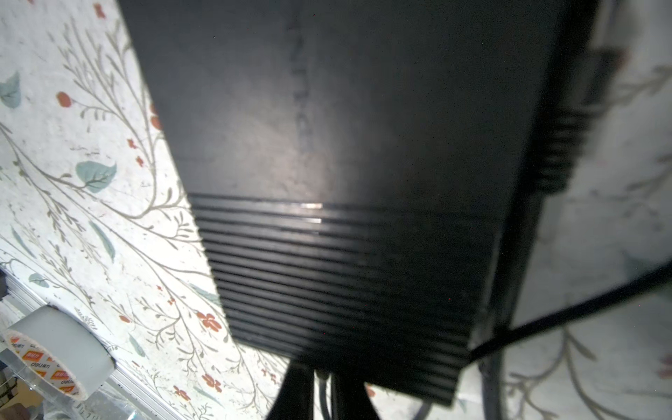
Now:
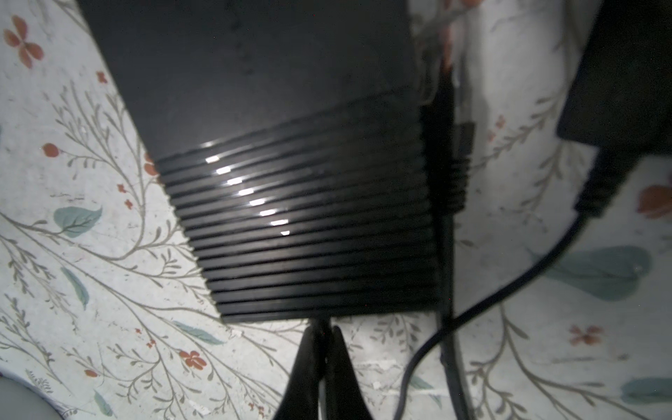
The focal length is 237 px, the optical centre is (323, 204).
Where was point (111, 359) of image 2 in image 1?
[139, 309]
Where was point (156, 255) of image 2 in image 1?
[169, 216]
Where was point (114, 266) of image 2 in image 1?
[133, 224]
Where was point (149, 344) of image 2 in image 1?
[170, 302]
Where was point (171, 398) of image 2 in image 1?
[192, 352]
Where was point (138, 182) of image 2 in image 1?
[146, 137]
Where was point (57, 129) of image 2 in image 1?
[66, 75]
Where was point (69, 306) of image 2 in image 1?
[100, 257]
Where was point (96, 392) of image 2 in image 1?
[130, 335]
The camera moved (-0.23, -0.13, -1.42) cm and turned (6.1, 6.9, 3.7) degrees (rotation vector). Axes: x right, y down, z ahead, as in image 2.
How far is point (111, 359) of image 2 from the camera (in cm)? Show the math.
In image 1: (139, 309)
Lens distortion: small, but non-square pixels can throw off triangulation
Depth ~ 14.8 cm
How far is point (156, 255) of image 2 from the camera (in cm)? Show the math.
In image 1: (169, 216)
Lens distortion: small
Without the rotation = (169, 216) rotated by (-6.1, -6.9, -3.7) degrees = (124, 256)
Parallax in x = 124 - 156 = -32 px
Pixels from centre = 124 - 323 = -199 px
Depth = (focal length * move right - pixels from centre * move ahead) / parallax = (237 * (-0.23) - (-199) * (-1.42)) / (-32) = (-54.51 - 282.58) / (-32) = -337.09 / (-32) = 10.5 cm
